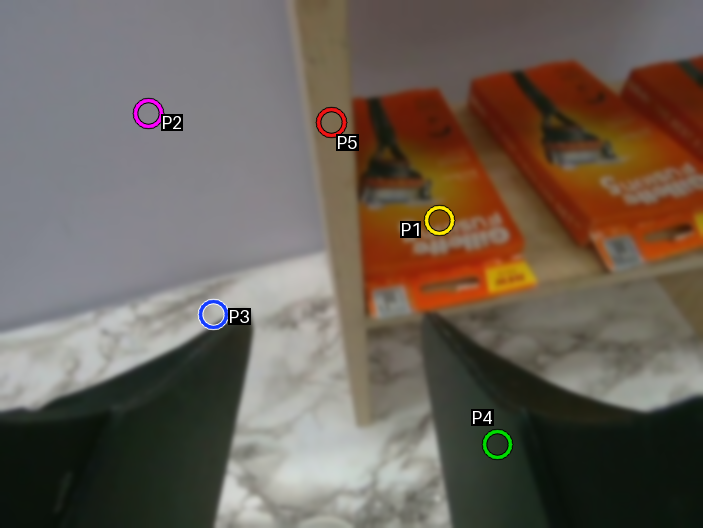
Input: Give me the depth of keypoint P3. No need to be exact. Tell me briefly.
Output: Roughly 517 mm.
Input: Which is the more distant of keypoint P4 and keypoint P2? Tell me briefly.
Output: Keypoint P2 is the farther one.
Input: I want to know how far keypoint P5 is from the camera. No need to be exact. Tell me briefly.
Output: 143 mm, roughly.
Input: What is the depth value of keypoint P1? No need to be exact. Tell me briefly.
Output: Maybe 269 mm.
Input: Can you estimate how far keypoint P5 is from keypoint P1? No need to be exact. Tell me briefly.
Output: Straight line: 141 mm.
